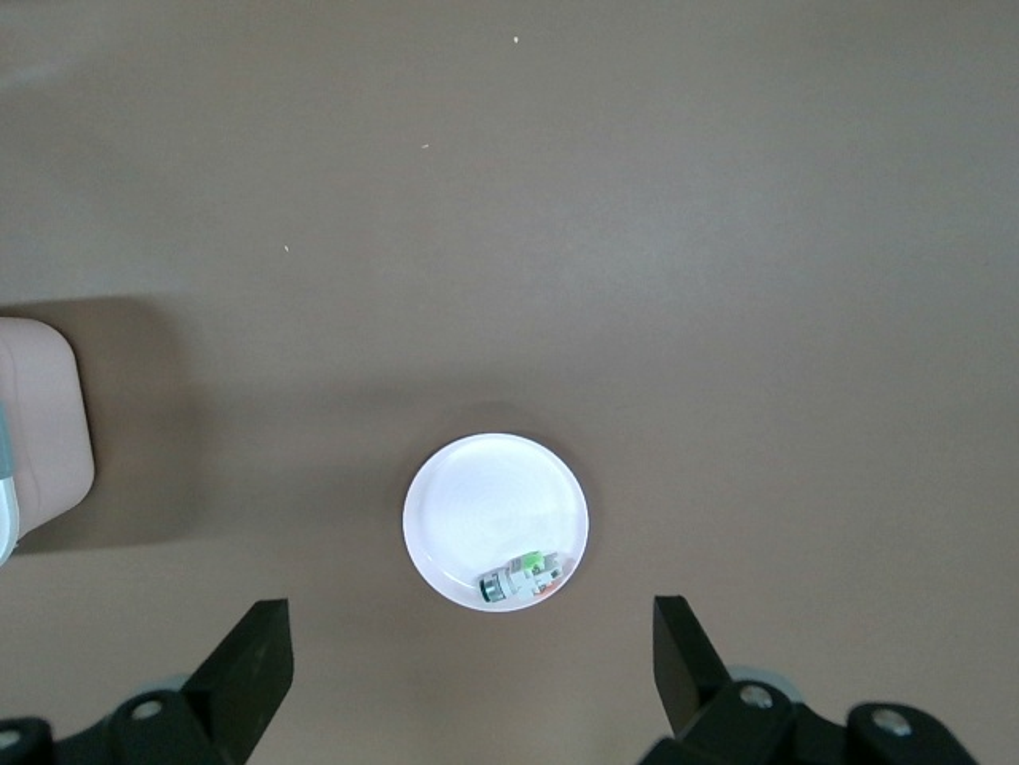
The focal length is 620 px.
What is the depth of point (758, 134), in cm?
57.0
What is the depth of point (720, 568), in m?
0.625
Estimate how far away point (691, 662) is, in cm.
11.8
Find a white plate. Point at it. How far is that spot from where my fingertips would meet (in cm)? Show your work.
Where the fingertips would meet: pixel (472, 609), depth ≈ 16.4 cm
White plate: pixel (494, 498), depth ≈ 61.6 cm
Ahead = object depth - fingertip depth = 61.6 - 16.4 = 45.2 cm
Right of the fingertips ≈ -0.8 cm
Down from the fingertips ≈ 5.3 cm
Distance = sqrt(ahead^2 + right^2 + down^2) = sqrt(45.2^2 + (-0.8)^2 + 5.3^2) = 45.5 cm
